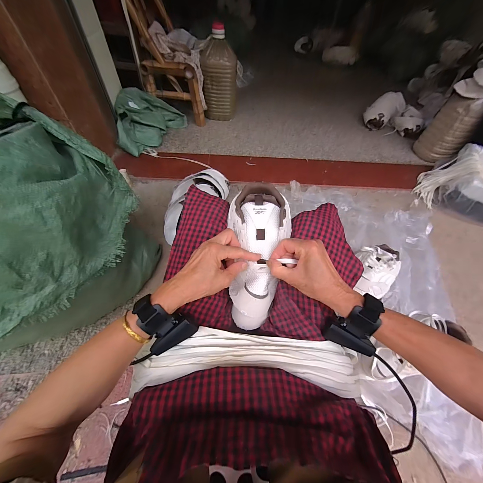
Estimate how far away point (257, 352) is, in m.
0.302
